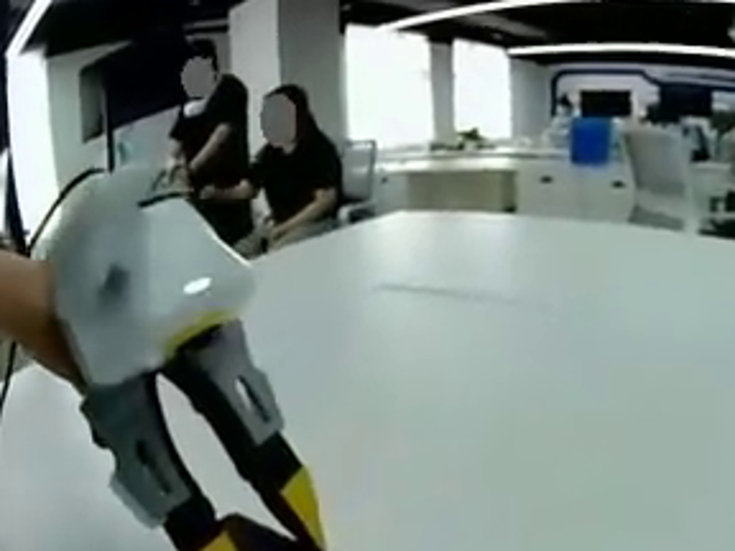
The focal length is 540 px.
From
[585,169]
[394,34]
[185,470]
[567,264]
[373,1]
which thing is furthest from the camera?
[394,34]

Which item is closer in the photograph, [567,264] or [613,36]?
[567,264]

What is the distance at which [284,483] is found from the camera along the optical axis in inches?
9.79

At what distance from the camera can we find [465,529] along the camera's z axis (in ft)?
0.860

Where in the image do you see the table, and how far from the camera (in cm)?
(672,478), 26.9 cm

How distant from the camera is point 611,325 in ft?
1.688

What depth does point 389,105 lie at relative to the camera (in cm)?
549.1

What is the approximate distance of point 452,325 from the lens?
56.6 centimetres

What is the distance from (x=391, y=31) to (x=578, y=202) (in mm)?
3703

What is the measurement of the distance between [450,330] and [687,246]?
1.902 feet

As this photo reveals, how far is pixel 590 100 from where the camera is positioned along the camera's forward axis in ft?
16.667

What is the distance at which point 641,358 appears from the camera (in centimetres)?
43.1

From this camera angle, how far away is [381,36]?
528.1 centimetres

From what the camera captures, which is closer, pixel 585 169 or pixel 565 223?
pixel 565 223

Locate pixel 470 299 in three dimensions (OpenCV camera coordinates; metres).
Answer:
(0.124, 0.029, 0.645)

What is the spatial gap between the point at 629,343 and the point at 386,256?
51.5 centimetres

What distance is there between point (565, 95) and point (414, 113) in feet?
5.995

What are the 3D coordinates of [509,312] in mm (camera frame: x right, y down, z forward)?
(155, 40, 580)
